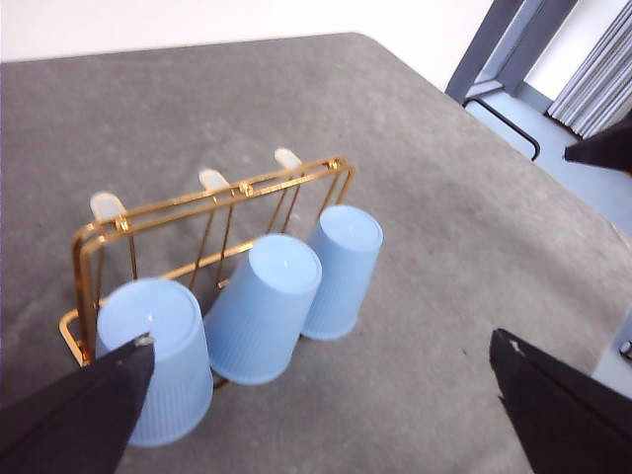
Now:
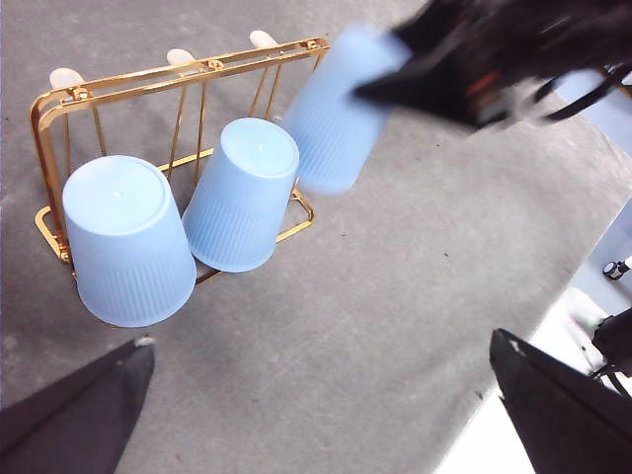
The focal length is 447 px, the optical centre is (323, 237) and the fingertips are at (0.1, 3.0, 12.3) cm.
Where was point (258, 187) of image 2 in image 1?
[282, 302]
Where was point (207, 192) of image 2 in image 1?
[233, 304]
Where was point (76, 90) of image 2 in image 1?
[118, 221]
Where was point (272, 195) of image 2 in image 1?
[294, 307]
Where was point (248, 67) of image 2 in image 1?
[276, 190]
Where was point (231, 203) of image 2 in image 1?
[255, 317]
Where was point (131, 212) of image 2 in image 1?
[162, 337]
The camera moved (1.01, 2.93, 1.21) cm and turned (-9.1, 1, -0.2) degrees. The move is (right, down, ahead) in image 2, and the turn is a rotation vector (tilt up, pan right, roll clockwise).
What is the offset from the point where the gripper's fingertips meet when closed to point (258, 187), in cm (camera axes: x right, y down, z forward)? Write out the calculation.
Same point in image 1: (282, 302)
Lens distortion: small
With the camera's turn undone = (282, 302) rotated by (9.1, -1, 0.2) degrees = (274, 230)
Parallax in y = 230 − 187 = 43 px
Pixels from centre = 230 − 237 = -7 px
Depth = (focal length × move down − pixels from centre × move ahead) ÷ parallax = (447 × 2.93 − (-7) × 1.21) ÷ 43 = (1309.71 − (-8.47)) ÷ 43 = 1318.18 ÷ 43 = 30.7 cm
Right of the camera = (x − centre x) × depth ÷ focal length = (258 − 323) × 30.7 ÷ 447 = -4.5 cm
Down from the camera = (y − centre y) × depth ÷ focal length = (187 − 237) × 30.7 ÷ 447 = -3.4 cm
Offset = (right, down, depth) − fingertips = (-4.5, -3.4, 30.7) − (0.1, 3.0, 12.3) = (-4.6, -6.4, 18.4) cm
Would closing now pinch that exact spot? no
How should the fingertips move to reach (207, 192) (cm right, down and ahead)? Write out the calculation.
Same point in image 1: (233, 304)
Lens distortion: small
With the camera's turn undone = (233, 304) rotated by (9.1, -1, 0.2) degrees = (226, 232)
Parallax in y = 232 − 192 = 40 px
Pixels from centre = 232 − 237 = -5 px
Depth = (focal length × move down − pixels from centre × move ahead) ÷ parallax = (447 × 2.93 − (-5) × 1.21) ÷ 40 = (1309.71 − (-6.05)) ÷ 40 = 1315.76 ÷ 40 = 32.9 cm
Right of the camera = (x − centre x) × depth ÷ focal length = (207 − 323) × 32.9 ÷ 447 = -8.5 cm
Down from the camera = (y − centre y) × depth ÷ focal length = (192 − 237) × 32.9 ÷ 447 = -3.3 cm
Offset = (right, down, depth) − fingertips = (-8.5, -3.3, 32.9) − (0.1, 3.0, 12.3) = (-8.6, -6.3, 20.6) cm
Would closing now pinch that exact spot? no
